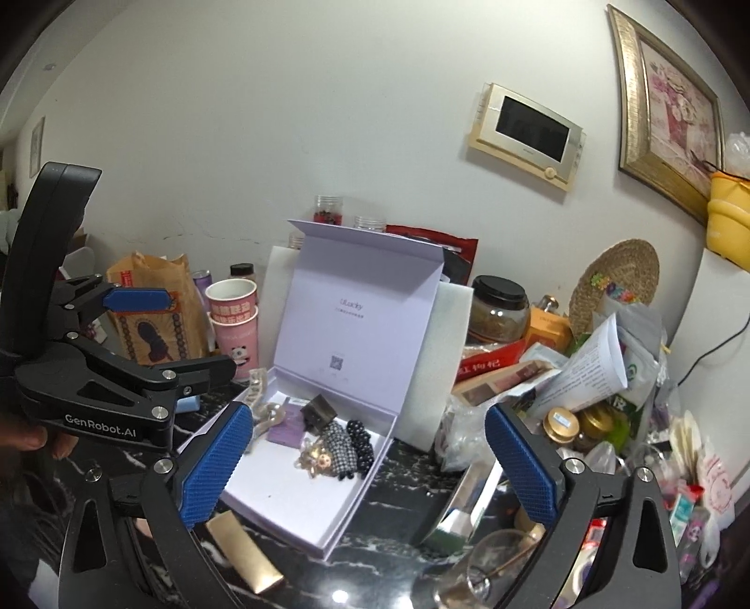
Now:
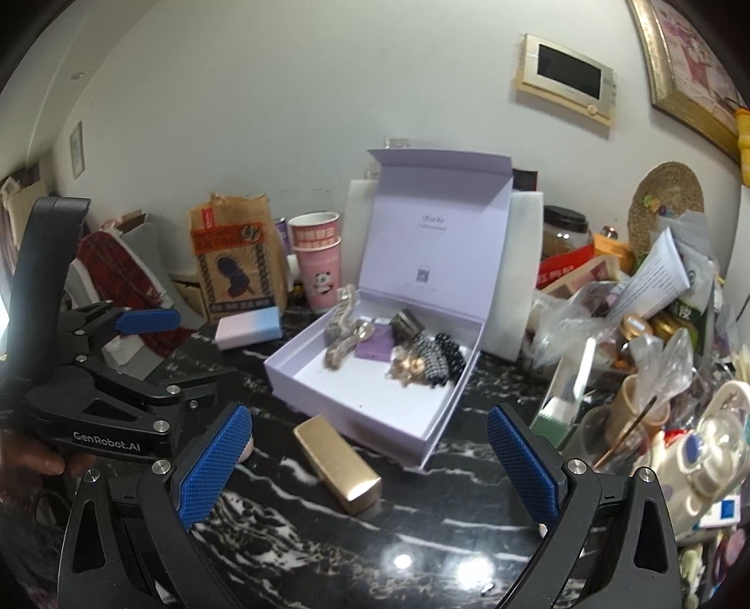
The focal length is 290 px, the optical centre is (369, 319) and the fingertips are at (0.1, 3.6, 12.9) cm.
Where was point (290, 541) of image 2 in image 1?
out of view
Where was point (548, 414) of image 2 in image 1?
[446, 528]
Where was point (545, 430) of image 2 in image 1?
[442, 543]
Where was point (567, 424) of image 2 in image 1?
[465, 540]
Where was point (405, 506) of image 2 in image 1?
[310, 593]
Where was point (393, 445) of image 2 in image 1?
[298, 540]
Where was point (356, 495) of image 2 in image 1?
[261, 589]
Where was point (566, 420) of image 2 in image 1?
[465, 535]
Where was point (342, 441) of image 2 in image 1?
[248, 539]
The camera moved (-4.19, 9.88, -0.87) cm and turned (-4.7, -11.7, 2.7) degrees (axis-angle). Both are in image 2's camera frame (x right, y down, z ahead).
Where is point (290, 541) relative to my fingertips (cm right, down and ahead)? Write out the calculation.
In image 1: out of view, so can't triangulate
Depth: about 21.3 cm
Right of the camera: about -7.7 cm
Down from the camera: about 21.6 cm
Offset = (right, down, depth) - fingertips = (-7.7, 21.6, 21.3) - (0.1, 3.6, 12.9) = (-7.8, 18.0, 8.4) cm
Between the fingers? no
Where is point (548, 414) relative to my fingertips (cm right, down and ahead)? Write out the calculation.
In image 1: (446, 528)
Lens distortion: too large to triangulate
Depth: about 24.2 cm
Right of the camera: about 18.1 cm
Down from the camera: about 9.7 cm
Offset = (right, down, depth) - fingertips = (18.1, 9.7, 24.2) - (0.1, 3.6, 12.9) = (18.0, 6.1, 11.3) cm
Between the fingers? no
